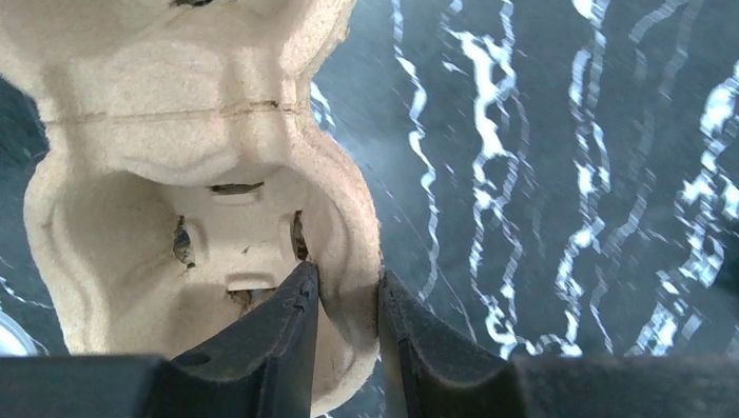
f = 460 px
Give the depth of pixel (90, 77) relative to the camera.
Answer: about 11.6 centimeters
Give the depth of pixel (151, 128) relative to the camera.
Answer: about 11.8 centimeters
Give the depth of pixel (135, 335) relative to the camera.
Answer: about 14.5 centimeters
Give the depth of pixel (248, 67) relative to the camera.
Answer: about 11.2 centimeters
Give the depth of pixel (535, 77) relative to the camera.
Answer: about 22.9 centimeters
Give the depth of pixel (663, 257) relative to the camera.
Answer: about 31.2 centimeters
